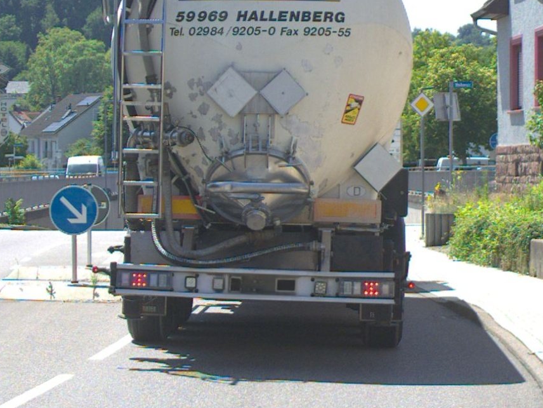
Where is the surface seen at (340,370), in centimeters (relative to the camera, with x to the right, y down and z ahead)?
(57, 135, 1786)

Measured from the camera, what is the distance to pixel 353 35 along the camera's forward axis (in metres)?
17.2

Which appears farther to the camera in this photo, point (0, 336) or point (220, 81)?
point (0, 336)

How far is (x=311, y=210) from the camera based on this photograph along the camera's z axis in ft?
57.9

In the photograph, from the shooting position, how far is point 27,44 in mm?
67549

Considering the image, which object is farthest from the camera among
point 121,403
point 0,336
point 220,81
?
point 0,336

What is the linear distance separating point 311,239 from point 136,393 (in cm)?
287

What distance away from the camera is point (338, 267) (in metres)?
17.3

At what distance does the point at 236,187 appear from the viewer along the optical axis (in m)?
16.9

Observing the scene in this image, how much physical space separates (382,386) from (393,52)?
2.70m

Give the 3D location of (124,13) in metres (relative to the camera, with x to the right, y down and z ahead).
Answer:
(-1.18, -1.51, 17.37)

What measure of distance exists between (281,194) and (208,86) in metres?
1.10

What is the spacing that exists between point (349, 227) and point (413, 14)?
1789mm

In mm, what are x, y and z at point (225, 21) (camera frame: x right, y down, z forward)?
(-365, -1429, 17155)

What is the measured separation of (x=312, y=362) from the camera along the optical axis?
1830 cm

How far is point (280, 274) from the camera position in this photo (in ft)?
56.0

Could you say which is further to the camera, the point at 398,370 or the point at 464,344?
the point at 464,344

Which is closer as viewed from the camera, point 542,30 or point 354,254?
point 354,254

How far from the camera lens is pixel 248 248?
1741 centimetres

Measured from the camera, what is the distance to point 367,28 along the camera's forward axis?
56.6 ft

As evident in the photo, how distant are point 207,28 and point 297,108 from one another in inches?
38.1

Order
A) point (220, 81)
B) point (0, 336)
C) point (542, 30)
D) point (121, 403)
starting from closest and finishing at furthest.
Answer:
point (121, 403)
point (220, 81)
point (0, 336)
point (542, 30)

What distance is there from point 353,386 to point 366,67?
2.57 m
